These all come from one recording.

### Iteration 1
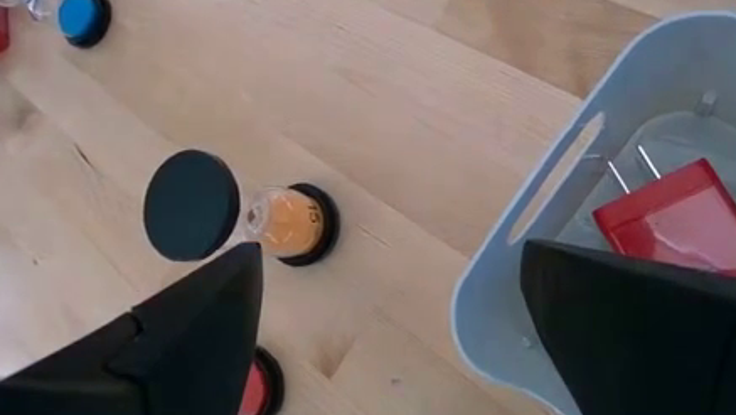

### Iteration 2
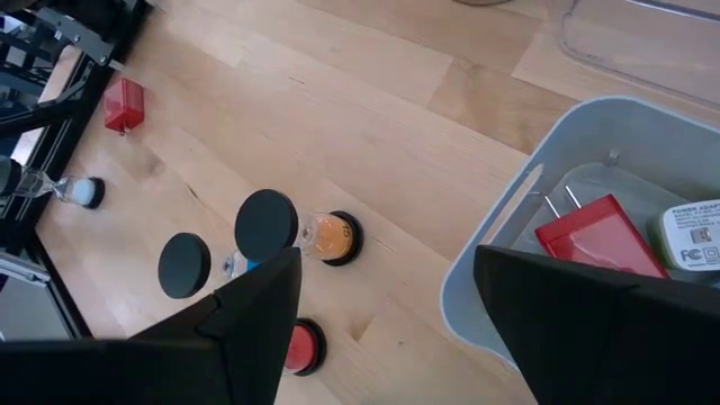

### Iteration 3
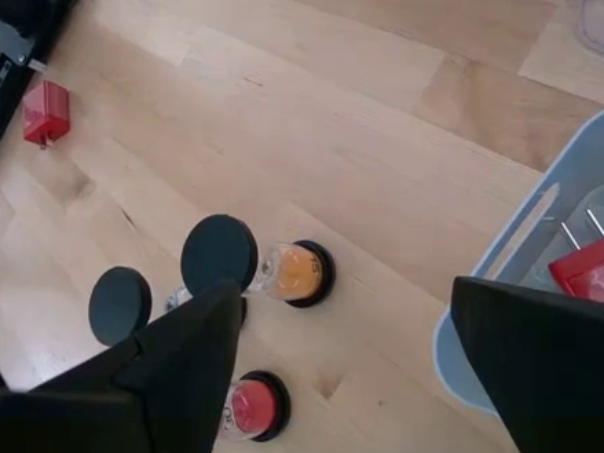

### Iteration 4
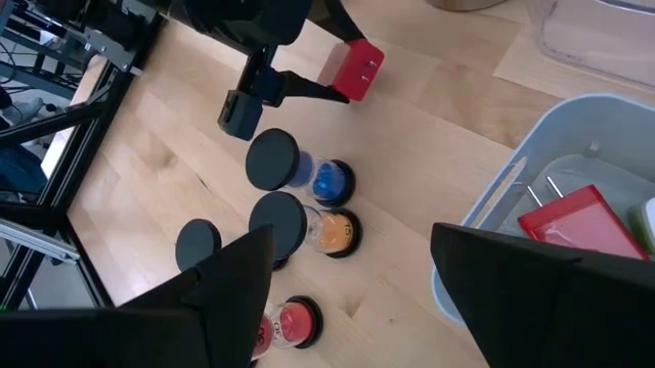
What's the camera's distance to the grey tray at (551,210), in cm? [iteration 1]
22.2cm
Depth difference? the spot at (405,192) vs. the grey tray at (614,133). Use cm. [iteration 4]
10.2cm
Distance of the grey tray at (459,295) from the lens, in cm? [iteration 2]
19.7cm
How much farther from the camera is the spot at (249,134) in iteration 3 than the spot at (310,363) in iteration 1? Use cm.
6.5cm
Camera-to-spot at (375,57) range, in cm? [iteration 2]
32.9cm
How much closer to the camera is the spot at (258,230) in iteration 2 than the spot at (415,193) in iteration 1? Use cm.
6.0cm
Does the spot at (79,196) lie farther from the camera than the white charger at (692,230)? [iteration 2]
yes
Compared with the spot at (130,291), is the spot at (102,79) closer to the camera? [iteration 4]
no
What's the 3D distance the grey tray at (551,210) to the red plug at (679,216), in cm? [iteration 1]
4.5cm
